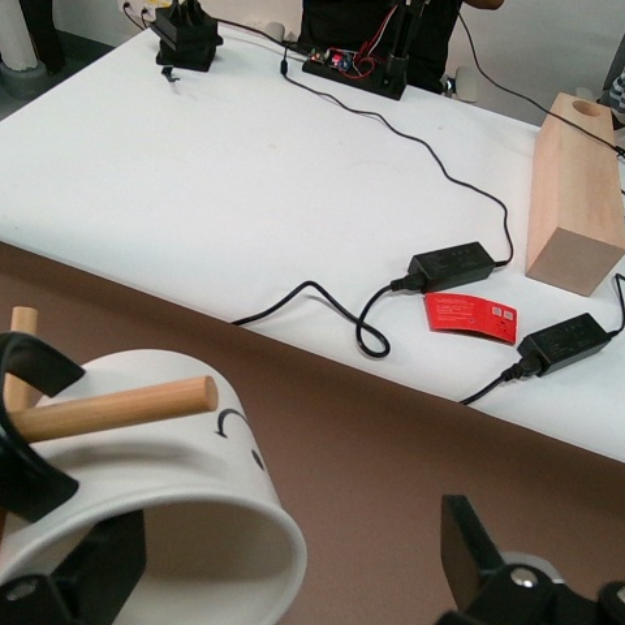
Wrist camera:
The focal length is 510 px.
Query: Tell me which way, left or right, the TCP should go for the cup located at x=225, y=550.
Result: Left.
